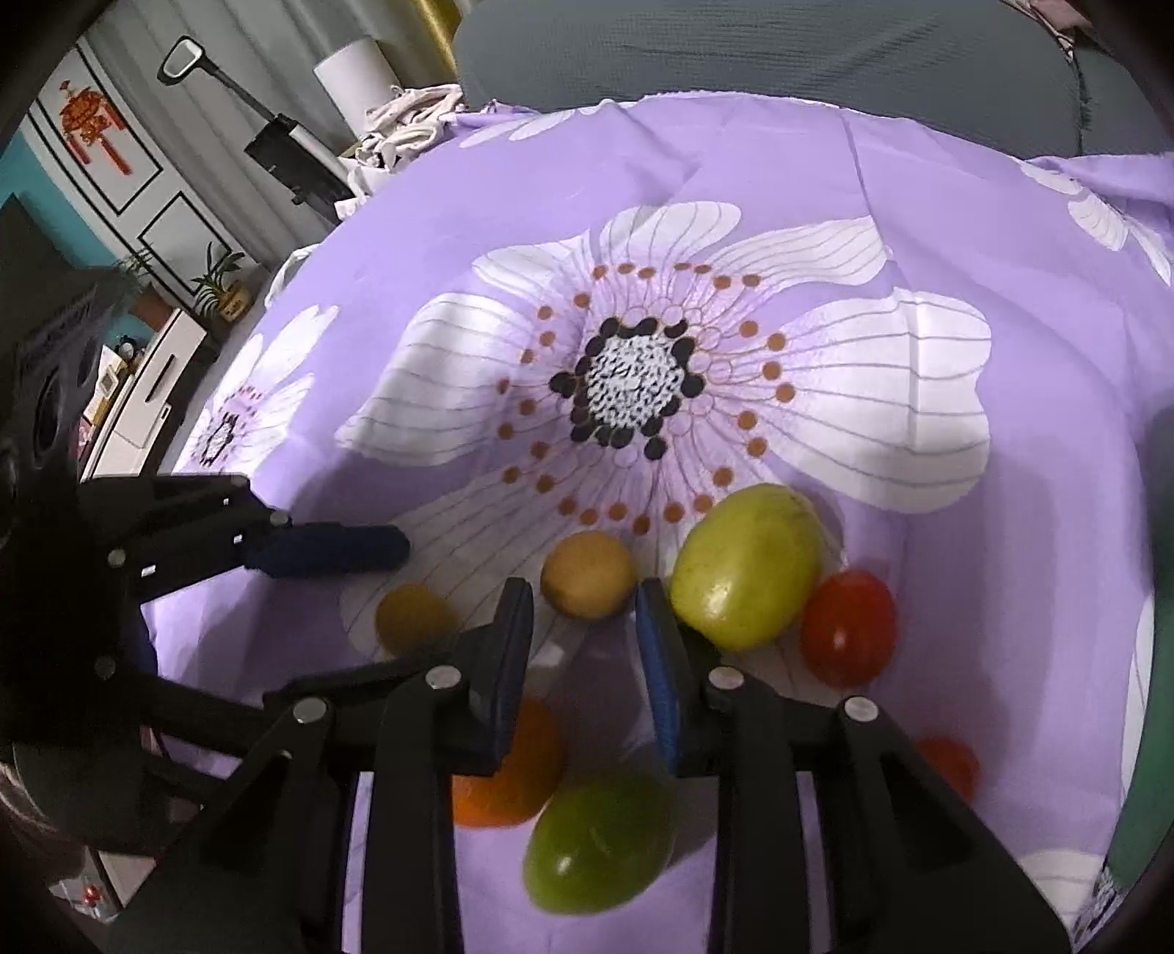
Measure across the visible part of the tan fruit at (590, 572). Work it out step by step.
Real span: about 2.5 cm
Opposite edges: (571, 619), (606, 533)
Apparent span = sqrt((606 - 571)^2 + (619 - 533)^2) = 93 px
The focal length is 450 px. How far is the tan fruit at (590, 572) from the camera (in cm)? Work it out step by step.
Distance = focal length * real span / apparent span = 450 * 2.5 / 93 = 12.1 cm
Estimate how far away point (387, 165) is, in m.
0.465
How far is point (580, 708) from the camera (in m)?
0.116
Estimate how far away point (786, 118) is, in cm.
24.0
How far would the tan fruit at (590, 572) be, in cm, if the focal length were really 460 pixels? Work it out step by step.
Distance = focal length * real span / apparent span = 460 * 2.5 / 93 = 12.4 cm
